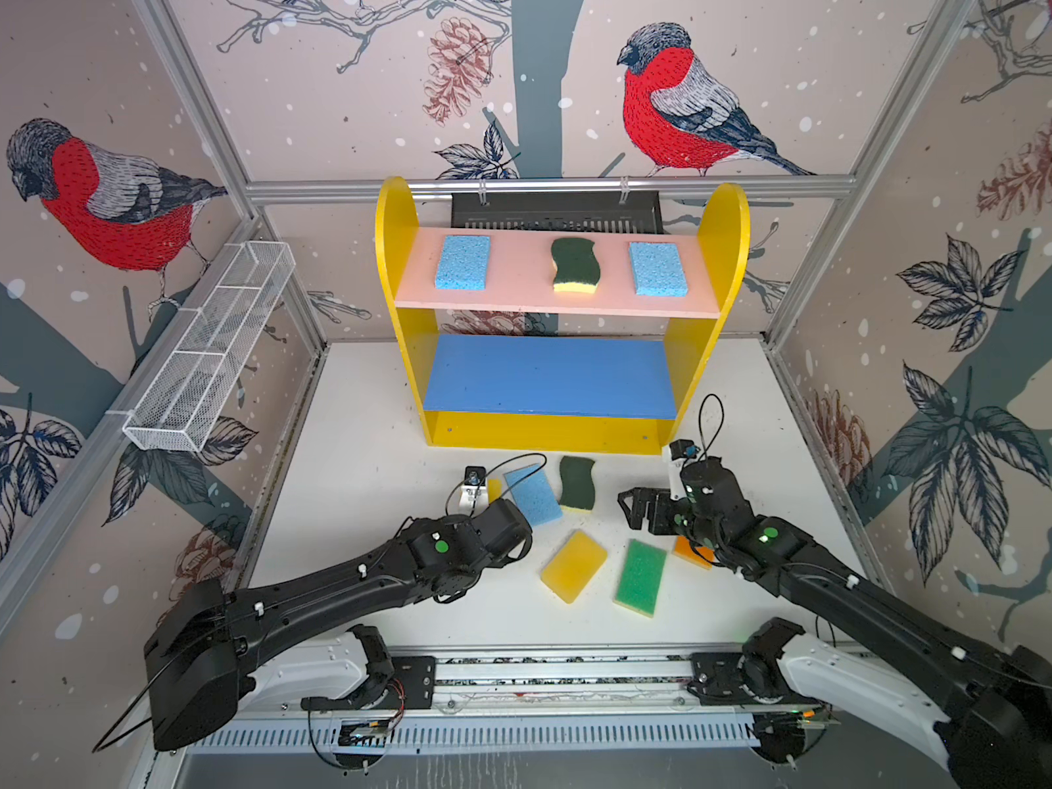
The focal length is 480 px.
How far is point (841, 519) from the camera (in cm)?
93.7
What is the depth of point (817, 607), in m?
0.527
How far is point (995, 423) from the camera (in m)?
0.668
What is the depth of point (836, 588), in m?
0.514
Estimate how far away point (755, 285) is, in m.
1.164
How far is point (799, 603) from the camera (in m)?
0.546
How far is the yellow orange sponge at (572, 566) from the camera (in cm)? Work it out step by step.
Edge pixels: (552, 552), (592, 580)
Actual size ≈ 8.5 cm
Size in pixels = sqrt((592 - 552)^2 + (580 - 552)^2) = 49 px
Depth = focal length * actual size / size in pixels = 480 * 8.5 / 49 = 83.3 cm
